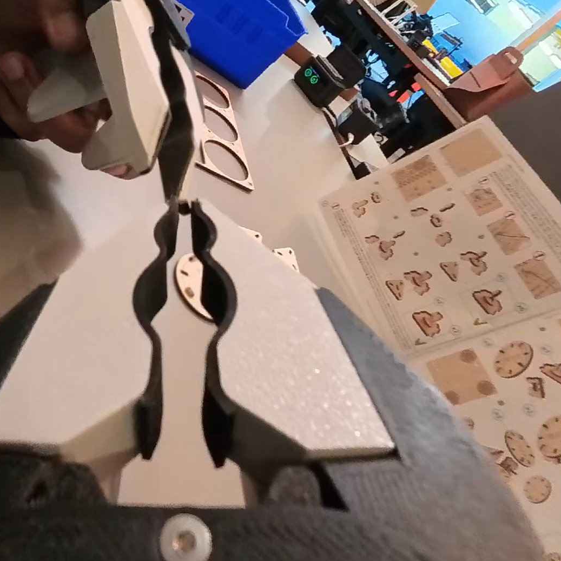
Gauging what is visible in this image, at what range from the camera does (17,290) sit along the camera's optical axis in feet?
0.614

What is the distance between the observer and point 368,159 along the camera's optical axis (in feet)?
2.579

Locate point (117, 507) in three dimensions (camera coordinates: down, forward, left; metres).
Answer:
(0.027, 0.052, 0.020)

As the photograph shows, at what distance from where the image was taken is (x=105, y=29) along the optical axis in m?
0.136

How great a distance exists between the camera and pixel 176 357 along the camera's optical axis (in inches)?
9.49

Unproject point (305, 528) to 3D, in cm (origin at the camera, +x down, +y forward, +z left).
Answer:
(2.9, 5.6, -0.2)

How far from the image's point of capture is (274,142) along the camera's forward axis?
0.532 metres

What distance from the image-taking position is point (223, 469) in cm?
22.6

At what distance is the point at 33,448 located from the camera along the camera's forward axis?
0.195ft

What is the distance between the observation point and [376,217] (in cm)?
45.3

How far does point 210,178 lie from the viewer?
14.70 inches
